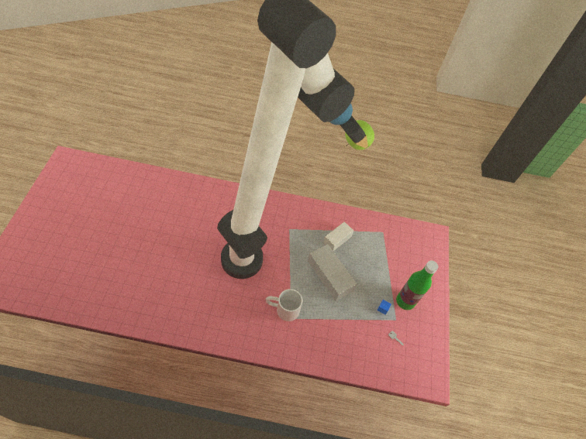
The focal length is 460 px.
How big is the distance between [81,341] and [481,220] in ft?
6.53

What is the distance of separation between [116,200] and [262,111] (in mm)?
766

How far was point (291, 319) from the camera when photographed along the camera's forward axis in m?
1.31

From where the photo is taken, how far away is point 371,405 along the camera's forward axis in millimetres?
1855

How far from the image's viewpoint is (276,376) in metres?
1.88

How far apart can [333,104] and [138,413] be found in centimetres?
76.9

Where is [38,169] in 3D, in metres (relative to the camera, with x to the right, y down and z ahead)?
(-1.274, -0.249, 2.323)

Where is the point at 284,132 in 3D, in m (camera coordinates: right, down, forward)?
(-0.017, -0.184, 0.972)

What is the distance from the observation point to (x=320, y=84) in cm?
91.5

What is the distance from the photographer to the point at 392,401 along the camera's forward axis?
187.1cm

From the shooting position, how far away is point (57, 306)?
128.0cm

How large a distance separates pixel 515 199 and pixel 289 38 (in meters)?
2.14

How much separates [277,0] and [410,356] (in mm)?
982

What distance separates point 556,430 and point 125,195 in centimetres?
190.4

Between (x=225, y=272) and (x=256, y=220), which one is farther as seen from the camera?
(x=225, y=272)

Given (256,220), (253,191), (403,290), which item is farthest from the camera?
(403,290)

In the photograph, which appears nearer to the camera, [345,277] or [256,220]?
[256,220]

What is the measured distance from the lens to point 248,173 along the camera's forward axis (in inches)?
41.70

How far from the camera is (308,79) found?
0.90m

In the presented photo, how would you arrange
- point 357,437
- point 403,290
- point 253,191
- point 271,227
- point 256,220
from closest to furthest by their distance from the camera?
1. point 253,191
2. point 256,220
3. point 403,290
4. point 271,227
5. point 357,437

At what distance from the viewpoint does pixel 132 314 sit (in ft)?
4.22

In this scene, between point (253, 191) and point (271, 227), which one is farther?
point (271, 227)

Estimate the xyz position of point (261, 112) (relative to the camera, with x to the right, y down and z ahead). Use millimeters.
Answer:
(-63, -216, 931)
